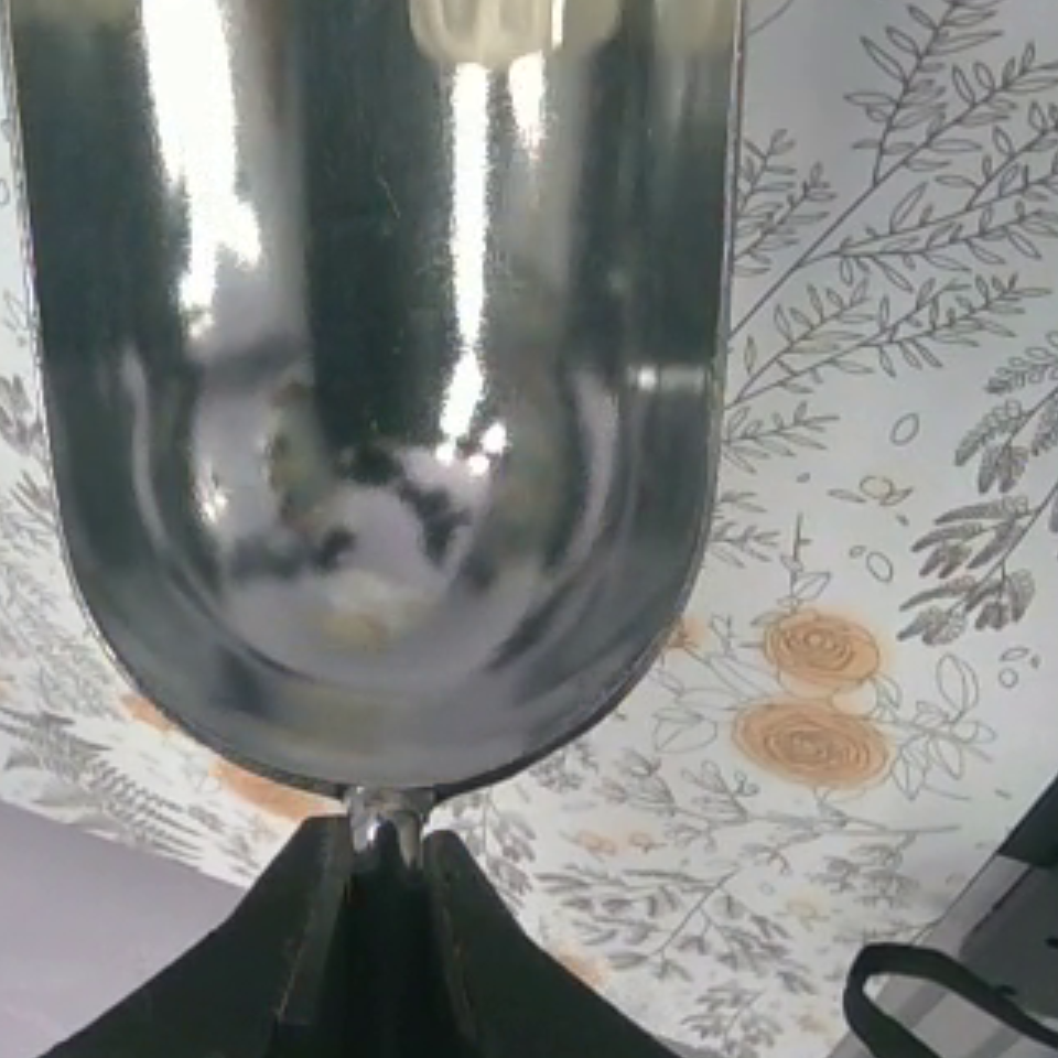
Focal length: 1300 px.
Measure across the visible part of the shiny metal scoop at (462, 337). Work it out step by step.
True size ≈ 6.1 cm
Opposite edges: (44, 337), (719, 337)
Size in the image = 719 - 44 = 675 px
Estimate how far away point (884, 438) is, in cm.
24.1
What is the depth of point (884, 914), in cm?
39.2
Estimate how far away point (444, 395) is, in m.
0.113
